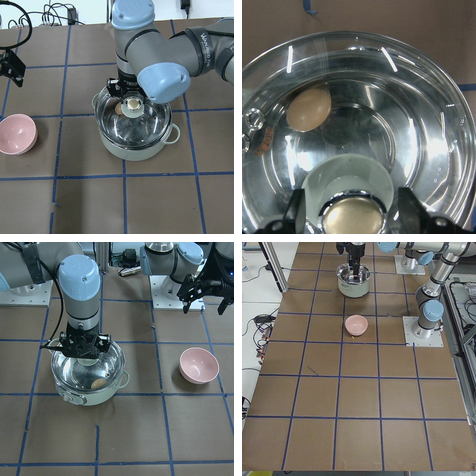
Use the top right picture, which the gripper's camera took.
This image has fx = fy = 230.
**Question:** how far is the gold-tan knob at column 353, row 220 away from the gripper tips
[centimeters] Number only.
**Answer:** 1.9

